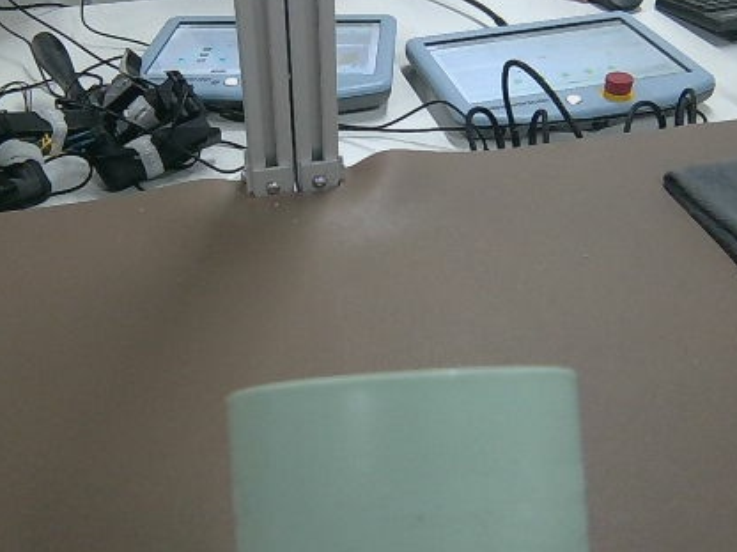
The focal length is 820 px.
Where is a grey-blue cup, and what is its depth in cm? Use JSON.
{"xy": [422, 490], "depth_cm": 12.0}
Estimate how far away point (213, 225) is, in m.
0.554
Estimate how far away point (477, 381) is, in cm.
12.4
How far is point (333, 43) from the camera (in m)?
0.530
